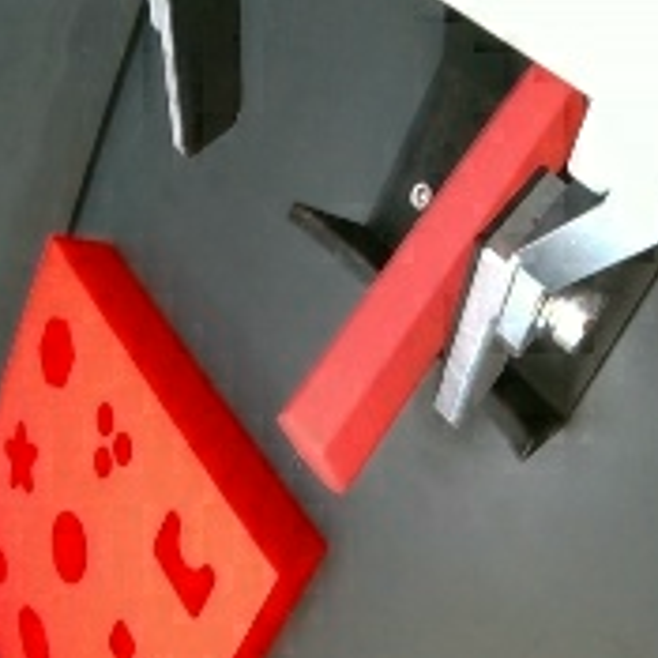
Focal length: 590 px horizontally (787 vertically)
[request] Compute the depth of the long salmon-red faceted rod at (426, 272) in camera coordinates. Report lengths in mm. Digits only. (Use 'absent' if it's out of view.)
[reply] 215
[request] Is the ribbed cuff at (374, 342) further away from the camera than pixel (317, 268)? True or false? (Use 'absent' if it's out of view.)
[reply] absent
